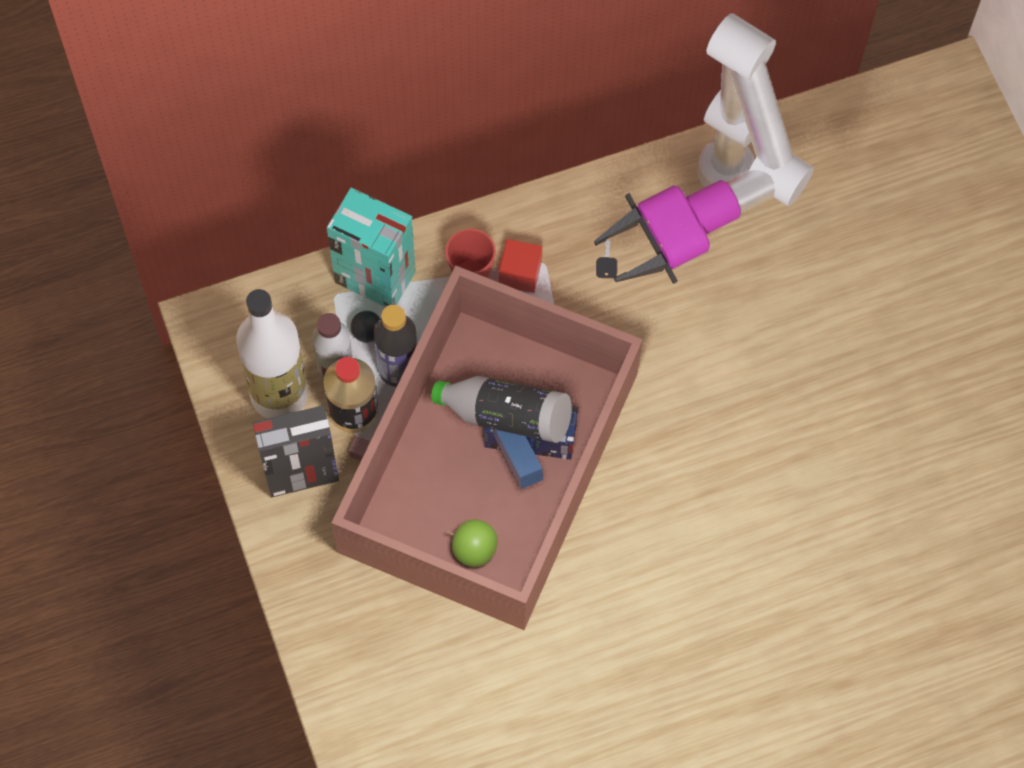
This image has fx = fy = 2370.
**Now find how far pixel column 483, row 531 is from the block at column 520, row 458.
(A) 0.2 feet (B) 0.3 feet**
B

**What distance is the block at column 520, row 458 from the camera at?
(A) 13.8 feet (B) 19.4 feet (C) 9.7 feet**
C

**distance camera the box at column 372, row 248
(A) 9.8 feet (B) 18.6 feet**
A

**Compute the depth of the bottle at column 330, row 342 in camera coordinates.
(A) 4.8 feet (B) 20.2 feet (C) 41.2 feet (D) 9.9 feet**
D

